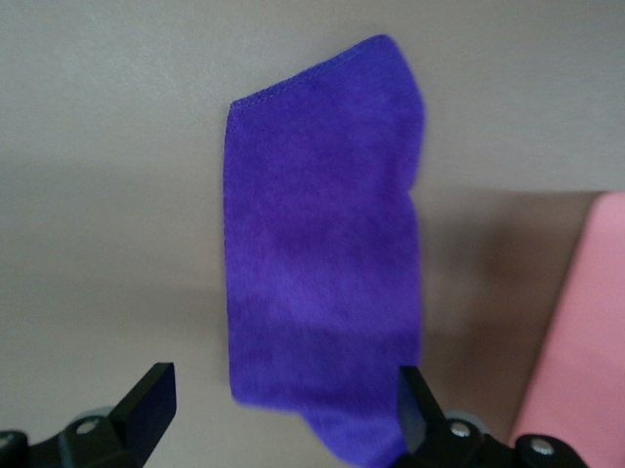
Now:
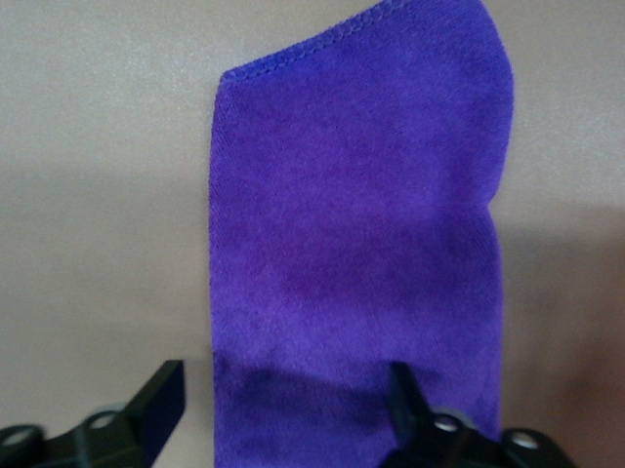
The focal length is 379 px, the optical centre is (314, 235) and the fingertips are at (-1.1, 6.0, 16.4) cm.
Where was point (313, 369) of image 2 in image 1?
[295, 298]
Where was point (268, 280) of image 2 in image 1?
[264, 240]
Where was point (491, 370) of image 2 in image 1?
[413, 298]
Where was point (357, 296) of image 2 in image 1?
[324, 250]
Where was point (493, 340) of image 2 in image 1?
[414, 278]
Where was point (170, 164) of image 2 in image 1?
[195, 161]
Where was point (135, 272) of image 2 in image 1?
[170, 239]
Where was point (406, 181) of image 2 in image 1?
[356, 173]
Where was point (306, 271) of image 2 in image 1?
[289, 234]
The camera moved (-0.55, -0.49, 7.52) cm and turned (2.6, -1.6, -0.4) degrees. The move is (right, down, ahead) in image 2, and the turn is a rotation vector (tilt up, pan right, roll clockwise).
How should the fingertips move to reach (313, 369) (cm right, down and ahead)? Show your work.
In image 1: (295, 298)
Lens distortion: small
Without the rotation = (295, 298) rotated by (-2.6, 1.6, 0.4) degrees = (305, 316)
Shift in y = 316 - 369 = -53 px
Pixels from centre = 316 - 235 = 81 px
Depth = (focal length * move down - pixels from centre * move ahead) / shift = (379 * (-0.49) - 81 * 7.52) / (-53) = (-185.71 - 609.12) / (-53) = -794.83 / (-53) = 15.0 cm
Right of the camera = (x - centre x) * depth / focal length = (313 - 314) * 15.0 / 379 = 0.0 cm
Down from the camera = (y - centre y) * depth / focal length = (369 - 235) * 15.0 / 379 = 5.3 cm
From the fingertips = (right, down, depth) - fingertips = (0.0, 5.3, 15.0) - (-1.1, 6.0, 16.4) = (1.1, -0.7, -1.4) cm
Between the fingers? yes
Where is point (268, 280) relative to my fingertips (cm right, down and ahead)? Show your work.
In image 1: (264, 240)
Lens distortion: small
Without the rotation = (264, 240) rotated by (-2.6, 1.6, 0.4) degrees = (275, 257)
Shift in y = 257 - 280 = -23 px
Pixels from centre = 257 - 235 = 22 px
Depth = (focal length * move down - pixels from centre * move ahead) / shift = (379 * (-0.49) - 22 * 7.52) / (-23) = (-185.71 - 165.44) / (-23) = -351.15 / (-23) = 15.3 cm
Right of the camera = (x - centre x) * depth / focal length = (268 - 314) * 15.3 / 379 = -1.9 cm
Down from the camera = (y - centre y) * depth / focal length = (280 - 235) * 15.3 / 379 = 1.8 cm
From the fingertips = (right, down, depth) - fingertips = (-1.9, 1.8, 15.3) - (-1.1, 6.0, 16.4) = (-0.8, -4.2, -1.1) cm
Between the fingers? no
